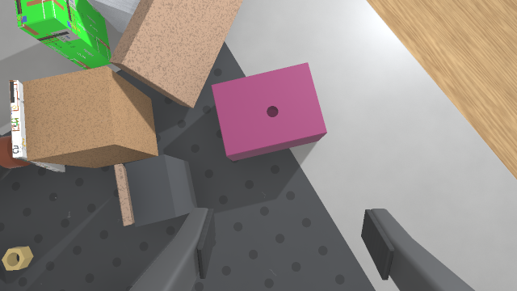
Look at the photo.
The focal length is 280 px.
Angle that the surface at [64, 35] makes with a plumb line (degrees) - 0 degrees
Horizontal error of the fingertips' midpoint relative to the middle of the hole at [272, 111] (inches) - 3.0 in
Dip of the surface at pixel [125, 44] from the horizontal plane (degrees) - 29 degrees
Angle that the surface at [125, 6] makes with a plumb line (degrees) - 89 degrees
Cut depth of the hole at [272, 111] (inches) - 0.4 in
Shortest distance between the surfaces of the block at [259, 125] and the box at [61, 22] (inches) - 4.9 in
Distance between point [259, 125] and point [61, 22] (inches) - 7.1 in
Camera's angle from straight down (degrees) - 9 degrees
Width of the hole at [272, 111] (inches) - 0.4 in
